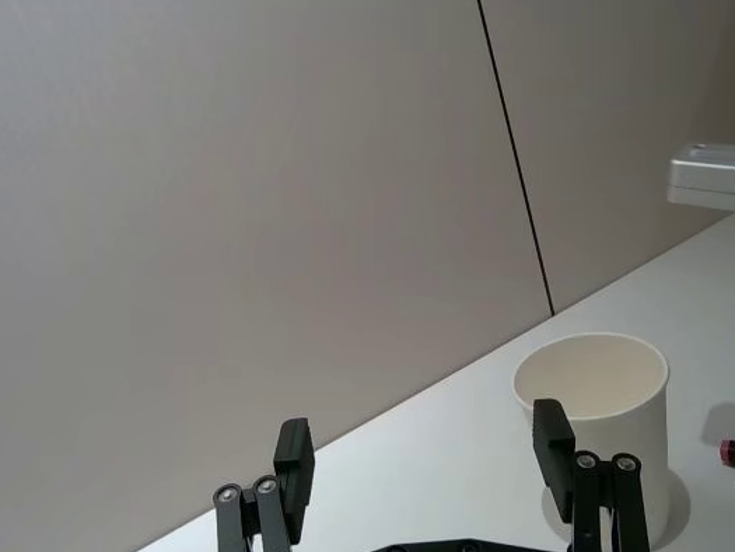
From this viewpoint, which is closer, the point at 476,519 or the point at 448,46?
the point at 476,519

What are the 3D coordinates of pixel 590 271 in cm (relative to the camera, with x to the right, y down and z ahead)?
(26.2, -0.6, 63.3)

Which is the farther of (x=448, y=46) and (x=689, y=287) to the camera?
(x=689, y=287)

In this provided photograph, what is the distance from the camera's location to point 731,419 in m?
0.396

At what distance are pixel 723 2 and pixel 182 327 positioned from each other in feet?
2.323

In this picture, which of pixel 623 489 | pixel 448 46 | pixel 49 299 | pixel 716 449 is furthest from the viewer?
pixel 448 46

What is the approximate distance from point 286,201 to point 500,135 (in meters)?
0.231

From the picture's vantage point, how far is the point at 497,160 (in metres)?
0.552

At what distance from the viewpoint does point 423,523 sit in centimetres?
40.3

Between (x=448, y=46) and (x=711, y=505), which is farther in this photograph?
(x=448, y=46)

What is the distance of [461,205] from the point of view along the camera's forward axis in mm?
545

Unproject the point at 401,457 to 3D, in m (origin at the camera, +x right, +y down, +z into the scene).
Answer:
(0.029, 0.154, 0.478)

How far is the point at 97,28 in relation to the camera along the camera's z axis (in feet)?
1.282

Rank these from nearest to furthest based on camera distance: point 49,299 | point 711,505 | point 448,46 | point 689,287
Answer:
point 711,505 < point 49,299 < point 448,46 < point 689,287

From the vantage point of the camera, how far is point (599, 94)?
0.585 metres

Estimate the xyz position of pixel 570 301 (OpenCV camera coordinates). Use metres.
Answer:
(0.236, 0.030, 0.629)

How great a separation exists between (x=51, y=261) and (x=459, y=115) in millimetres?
368

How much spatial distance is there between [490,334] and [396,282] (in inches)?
5.21

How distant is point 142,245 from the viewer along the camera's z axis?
0.434 metres

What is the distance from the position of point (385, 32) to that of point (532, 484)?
390mm

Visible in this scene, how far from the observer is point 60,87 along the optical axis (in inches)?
15.34

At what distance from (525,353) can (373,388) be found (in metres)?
0.162

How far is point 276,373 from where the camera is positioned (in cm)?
50.1
